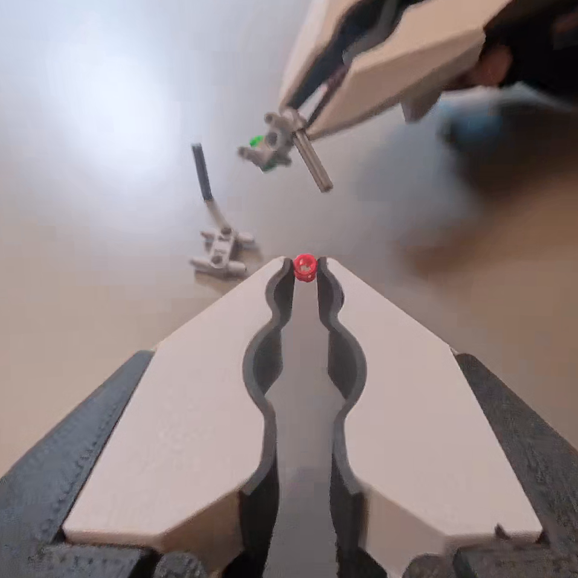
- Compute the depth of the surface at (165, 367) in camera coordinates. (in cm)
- about 9.3 cm
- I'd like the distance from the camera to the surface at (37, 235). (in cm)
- about 22.7 cm
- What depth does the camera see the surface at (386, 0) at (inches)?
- about 7.3 in
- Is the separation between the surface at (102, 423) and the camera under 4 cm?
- no
